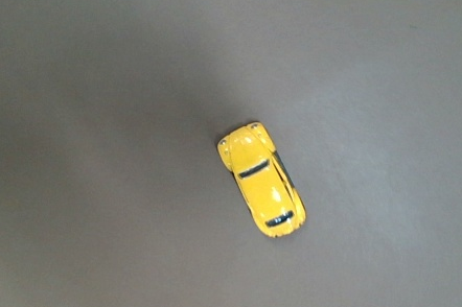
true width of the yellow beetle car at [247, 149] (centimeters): 4
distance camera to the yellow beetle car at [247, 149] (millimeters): 339
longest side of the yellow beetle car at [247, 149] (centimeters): 10
